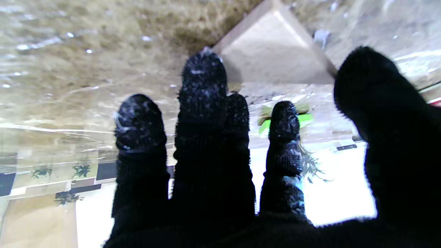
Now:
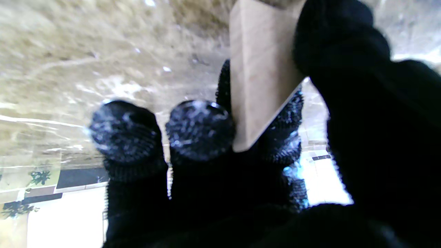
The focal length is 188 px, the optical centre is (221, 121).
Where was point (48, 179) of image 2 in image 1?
[88, 172]
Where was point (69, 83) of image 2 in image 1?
[92, 103]
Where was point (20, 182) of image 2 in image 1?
[67, 175]
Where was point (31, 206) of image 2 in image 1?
[77, 196]
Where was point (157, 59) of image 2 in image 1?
[163, 79]
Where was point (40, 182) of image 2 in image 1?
[82, 175]
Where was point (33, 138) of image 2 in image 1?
[71, 143]
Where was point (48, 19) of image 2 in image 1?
[65, 60]
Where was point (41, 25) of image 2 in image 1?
[61, 65]
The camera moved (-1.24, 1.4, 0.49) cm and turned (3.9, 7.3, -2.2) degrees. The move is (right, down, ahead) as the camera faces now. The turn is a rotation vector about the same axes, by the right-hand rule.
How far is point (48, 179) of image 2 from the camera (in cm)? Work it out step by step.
Match in image 1: (88, 172)
Lens distortion: small
Without the rotation = (88, 172) rotated by (-3.9, -7.3, 2.2) degrees = (42, 186)
Shift in y = 186 - 179 = 7 px, too small to triangulate
Depth by eye ≈ 32.8 cm
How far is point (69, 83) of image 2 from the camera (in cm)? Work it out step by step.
Match in image 1: (92, 103)
Lens distortion: small
Without the rotation = (92, 103) rotated by (-3.9, -7.3, 2.2) degrees = (55, 109)
Shift in y = 109 - 83 = 26 px
Pixels from centre = 109 - 121 = -12 px
Depth = (focal length * move down - pixels from centre * move ahead) / shift = (188 * 1.4 - (-12) * 0.49) / 26 = (263.2 - (-5.88)) / 26 = 269.08 / 26 = 10.3 cm
